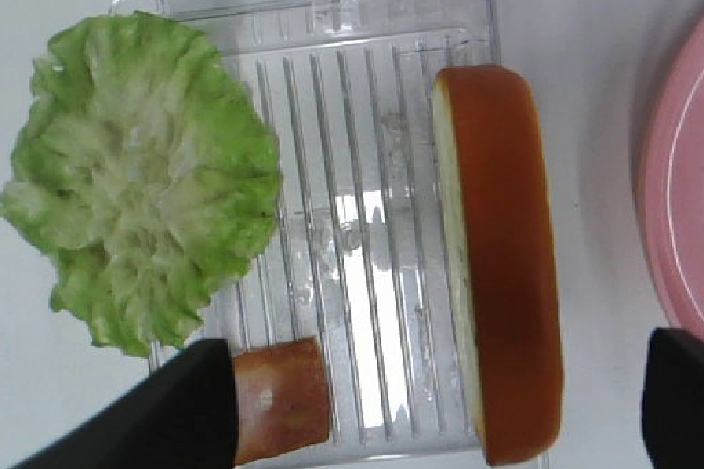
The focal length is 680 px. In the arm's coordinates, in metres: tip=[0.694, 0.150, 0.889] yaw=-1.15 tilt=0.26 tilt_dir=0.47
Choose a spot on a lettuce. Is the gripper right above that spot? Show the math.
Lettuce: at (144, 184)
Where the gripper would land: (431, 241)
Offset right in the image ≈ -0.099 m
Offset up in the image ≈ 0.024 m
Image right, in the arm's axes = (cos(yaw), sin(yaw)) = (cos(-1.15), sin(-1.15)) = (0.408, -0.913)
Image up, in the arm's axes = (-sin(yaw), cos(yaw)) = (0.913, 0.408)
Move = offset right × image right + offset up × image up = -0.099 × (0.408, -0.913) + 0.024 × (0.913, 0.408) = (-0.018, 0.100) m
Target = tip + move = (0.694, 0.150) + (-0.018, 0.100) = (0.676, 0.250) m
Distance to move = √((-0.018)² + 0.100²) = 0.102 m
Lined up (within 0.02 m)? 0.102 ≥ 0.02, so no
